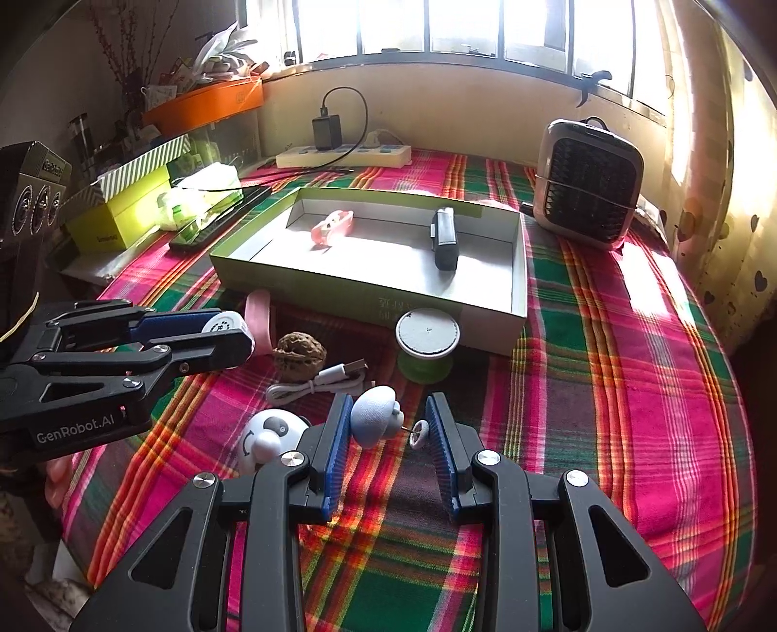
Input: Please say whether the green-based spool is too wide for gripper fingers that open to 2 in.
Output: No
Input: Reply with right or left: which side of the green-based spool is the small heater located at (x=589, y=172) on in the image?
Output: Right
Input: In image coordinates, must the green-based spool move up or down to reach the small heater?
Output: Up
